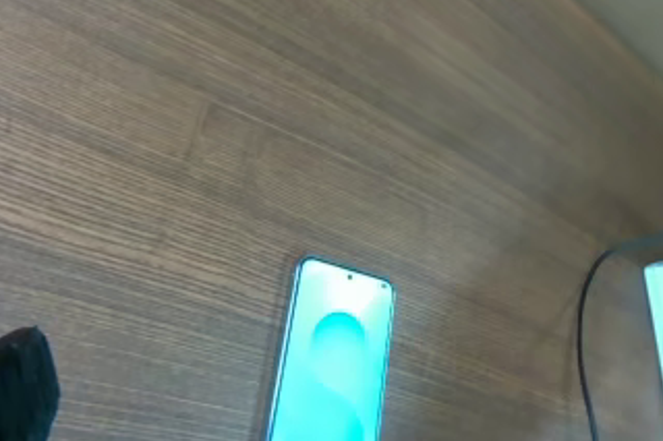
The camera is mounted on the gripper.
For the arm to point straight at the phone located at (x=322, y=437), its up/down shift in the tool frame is 23.0 centimetres down.
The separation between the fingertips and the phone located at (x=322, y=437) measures 29.1 centimetres.
